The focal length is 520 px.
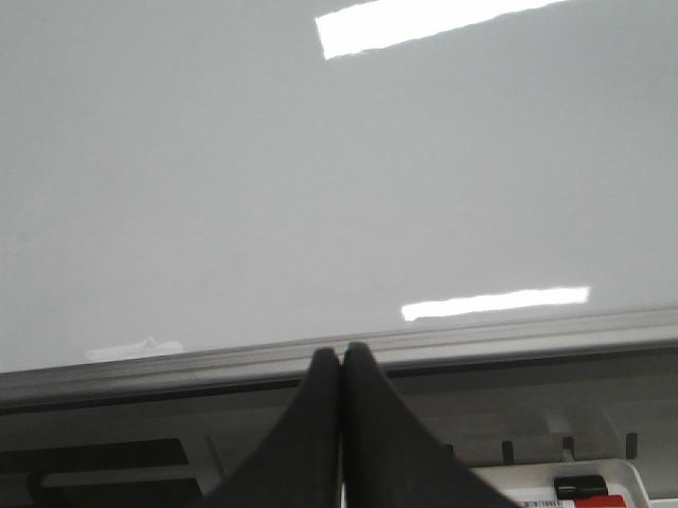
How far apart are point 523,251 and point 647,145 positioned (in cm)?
8.5

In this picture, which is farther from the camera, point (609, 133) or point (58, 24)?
point (58, 24)

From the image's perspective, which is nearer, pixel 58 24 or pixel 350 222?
pixel 350 222

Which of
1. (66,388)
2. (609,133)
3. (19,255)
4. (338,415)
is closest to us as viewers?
(338,415)

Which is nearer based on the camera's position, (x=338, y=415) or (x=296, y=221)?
(x=338, y=415)

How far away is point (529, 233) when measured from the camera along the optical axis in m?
0.284

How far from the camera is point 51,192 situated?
0.351 metres

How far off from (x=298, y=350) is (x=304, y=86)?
0.529 feet

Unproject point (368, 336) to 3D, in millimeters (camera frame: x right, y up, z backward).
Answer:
(14, -53, -293)

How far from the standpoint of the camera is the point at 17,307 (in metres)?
0.343

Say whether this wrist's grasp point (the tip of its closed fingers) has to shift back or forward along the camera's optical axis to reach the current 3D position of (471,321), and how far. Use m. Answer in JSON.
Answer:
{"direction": "forward", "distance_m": 0.166}

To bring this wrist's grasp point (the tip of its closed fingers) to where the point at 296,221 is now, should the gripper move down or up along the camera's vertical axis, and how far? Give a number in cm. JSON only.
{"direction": "up", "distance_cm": 4.5}

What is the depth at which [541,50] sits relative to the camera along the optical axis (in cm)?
29.4

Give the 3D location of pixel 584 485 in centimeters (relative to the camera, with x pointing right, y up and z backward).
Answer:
(16.1, -16.2, -35.0)

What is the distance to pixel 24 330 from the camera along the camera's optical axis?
33.9cm

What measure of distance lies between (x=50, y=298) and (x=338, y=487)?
13.01 inches

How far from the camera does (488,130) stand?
29.6 cm

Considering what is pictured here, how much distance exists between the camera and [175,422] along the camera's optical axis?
360mm

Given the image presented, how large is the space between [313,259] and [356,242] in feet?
0.091

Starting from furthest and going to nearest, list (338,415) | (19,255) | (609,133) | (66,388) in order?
(19,255), (66,388), (609,133), (338,415)

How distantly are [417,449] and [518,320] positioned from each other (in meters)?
0.221

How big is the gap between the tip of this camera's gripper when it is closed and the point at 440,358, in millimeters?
174

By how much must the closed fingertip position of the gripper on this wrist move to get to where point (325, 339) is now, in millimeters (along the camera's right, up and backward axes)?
(-11, -24, -180)

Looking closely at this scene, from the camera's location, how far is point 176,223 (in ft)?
1.076

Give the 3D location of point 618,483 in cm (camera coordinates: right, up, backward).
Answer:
(18.4, -16.1, -35.0)

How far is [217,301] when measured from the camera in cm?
31.4
